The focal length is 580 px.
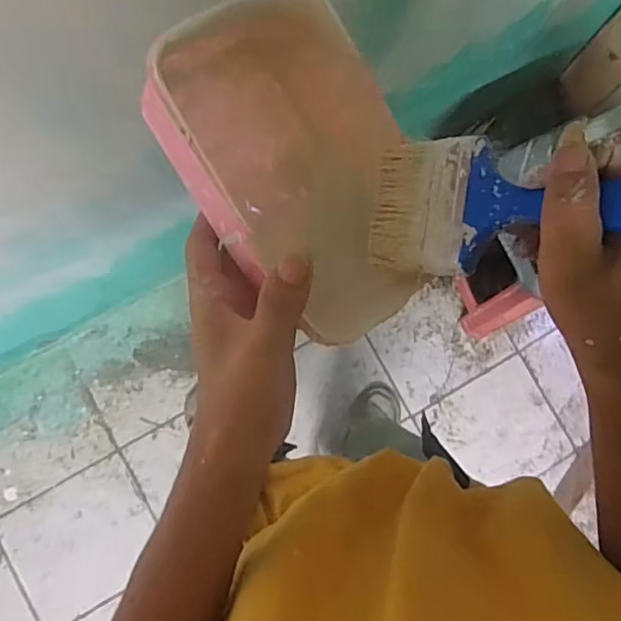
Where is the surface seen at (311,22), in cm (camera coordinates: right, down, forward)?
(0.3, -16.3, 31.9)

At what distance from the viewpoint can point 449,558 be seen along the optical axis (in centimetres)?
30.4

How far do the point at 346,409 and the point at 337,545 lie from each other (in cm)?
105.0

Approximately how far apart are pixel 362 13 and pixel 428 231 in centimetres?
43.2

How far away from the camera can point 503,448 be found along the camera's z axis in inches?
54.93

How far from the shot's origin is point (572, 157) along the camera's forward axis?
0.241 metres

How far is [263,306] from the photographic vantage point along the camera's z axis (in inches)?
11.87

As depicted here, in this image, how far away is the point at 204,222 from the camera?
360mm

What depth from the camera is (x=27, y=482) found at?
4.684ft

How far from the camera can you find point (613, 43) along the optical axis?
44.66 inches

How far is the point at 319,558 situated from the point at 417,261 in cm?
18.2

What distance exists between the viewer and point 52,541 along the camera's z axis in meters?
1.420

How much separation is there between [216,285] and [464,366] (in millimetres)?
1155

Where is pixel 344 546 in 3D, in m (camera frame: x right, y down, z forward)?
(0.025, 0.142, 0.367)

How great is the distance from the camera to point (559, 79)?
4.286 feet

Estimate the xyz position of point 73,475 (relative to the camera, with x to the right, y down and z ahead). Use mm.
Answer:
(-520, 364, 1437)

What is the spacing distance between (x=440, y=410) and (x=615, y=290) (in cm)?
120.0
